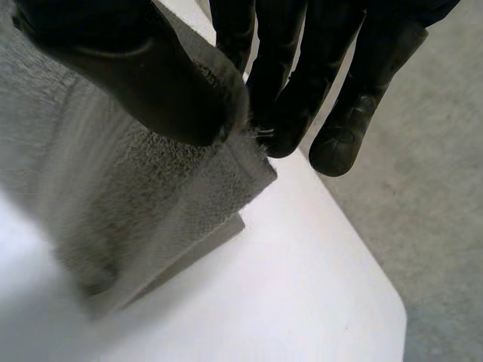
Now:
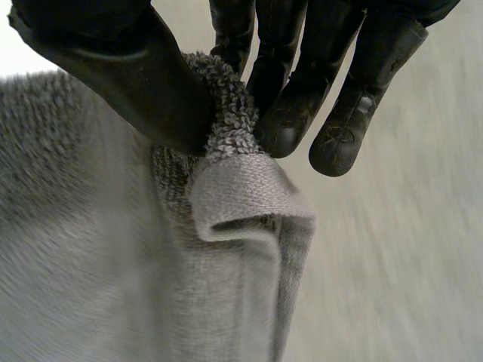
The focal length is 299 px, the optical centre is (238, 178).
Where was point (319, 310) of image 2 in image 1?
[442, 202]
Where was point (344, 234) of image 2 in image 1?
[447, 121]
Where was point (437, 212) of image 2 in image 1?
out of view
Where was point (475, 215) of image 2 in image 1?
out of view
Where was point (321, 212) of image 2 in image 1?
[416, 109]
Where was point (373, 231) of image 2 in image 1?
[479, 107]
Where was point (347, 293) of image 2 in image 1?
[468, 178]
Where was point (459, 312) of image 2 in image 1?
out of view
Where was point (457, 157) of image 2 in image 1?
out of view
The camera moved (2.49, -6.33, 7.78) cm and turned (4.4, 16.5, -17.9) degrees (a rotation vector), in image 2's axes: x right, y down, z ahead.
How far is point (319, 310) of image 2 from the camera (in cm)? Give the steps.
Match in image 1: (442, 202)
Lens distortion: small
Corrected for the turn = (442, 202) rotated by (-4.4, -16.5, 17.9) degrees = (319, 263)
Parallax in y = 263 − 310 = -47 px
Pixels from centre = 263 − 178 = 85 px
Depth = (focal length × move down − pixels from centre × move ahead) / parallax = (299 × (-6.33) − 85 × 7.78) / (-47) = (-1892.67 − 661.3) / (-47) = -2553.97 / (-47) = 54.3 cm
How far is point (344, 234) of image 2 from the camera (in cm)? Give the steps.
Match in image 1: (447, 121)
Lens distortion: small
Corrected for the turn = (447, 121) rotated by (-4.4, -16.5, 17.9) degrees = (341, 196)
Parallax in y = 196 − 234 = -38 px
Pixels from centre = 196 − 178 = 18 px
Depth = (focal length × move down − pixels from centre × move ahead) / parallax = (299 × (-6.33) − 18 × 7.78) / (-38) = (-1892.67 − 140.04) / (-38) = -2032.71 / (-38) = 53.5 cm
